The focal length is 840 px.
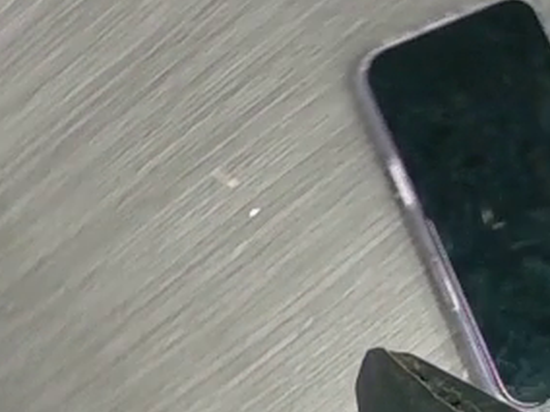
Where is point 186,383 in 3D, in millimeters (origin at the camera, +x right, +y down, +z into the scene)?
(-36, 70, 326)

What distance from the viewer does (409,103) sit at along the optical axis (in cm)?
33.3

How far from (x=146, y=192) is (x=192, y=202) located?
0.75 inches

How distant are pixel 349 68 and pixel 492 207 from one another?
77mm

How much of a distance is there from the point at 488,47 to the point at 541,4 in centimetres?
3.0

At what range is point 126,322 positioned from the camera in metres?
0.328

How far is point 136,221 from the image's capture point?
13.08 inches

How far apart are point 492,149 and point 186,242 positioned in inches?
4.75

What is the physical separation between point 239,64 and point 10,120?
96 millimetres

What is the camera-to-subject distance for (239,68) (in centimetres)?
34.0

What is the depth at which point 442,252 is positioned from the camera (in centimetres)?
32.8

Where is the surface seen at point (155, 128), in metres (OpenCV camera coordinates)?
(-0.049, -0.031, 0.336)

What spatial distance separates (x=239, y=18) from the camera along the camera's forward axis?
34.2 cm

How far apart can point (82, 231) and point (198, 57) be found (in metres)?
0.084

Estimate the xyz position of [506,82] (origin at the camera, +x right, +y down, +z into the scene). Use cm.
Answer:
(8.5, -4.6, 33.6)

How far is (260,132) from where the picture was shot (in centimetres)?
33.8

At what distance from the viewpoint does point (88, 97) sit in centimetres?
33.7

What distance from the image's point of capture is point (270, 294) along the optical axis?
0.331 m
